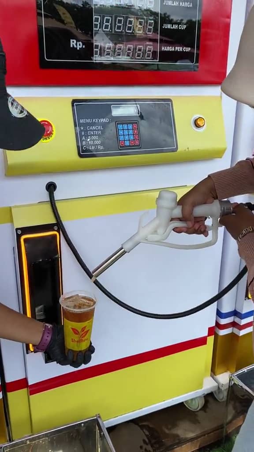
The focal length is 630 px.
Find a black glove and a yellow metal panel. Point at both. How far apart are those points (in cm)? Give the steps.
Black glove: pixel (60, 352), depth ≈ 145.7 cm
Yellow metal panel: pixel (68, 148), depth ≈ 140.3 cm
Difference in the image plane ≈ 46.5 cm
Depth difference = 145.7 − 140.3 = 5.4 cm
Straight-line distance = √(difference in the image plane² + depth difference²) = √(46.5² + 5.4²) = 46.8 cm
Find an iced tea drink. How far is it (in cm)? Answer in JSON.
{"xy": [77, 319], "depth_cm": 138.0}
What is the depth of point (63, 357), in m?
1.457
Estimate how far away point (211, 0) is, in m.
1.462
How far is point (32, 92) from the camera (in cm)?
137.4
